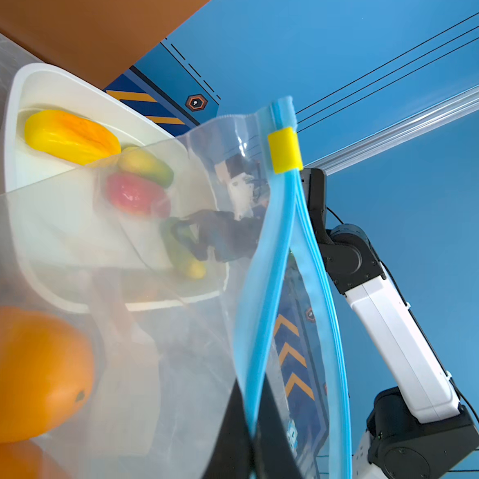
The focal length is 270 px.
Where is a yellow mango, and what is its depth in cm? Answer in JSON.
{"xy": [58, 134], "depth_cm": 34.8}
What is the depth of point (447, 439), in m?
0.321
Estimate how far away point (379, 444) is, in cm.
36.1
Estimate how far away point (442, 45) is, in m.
0.578
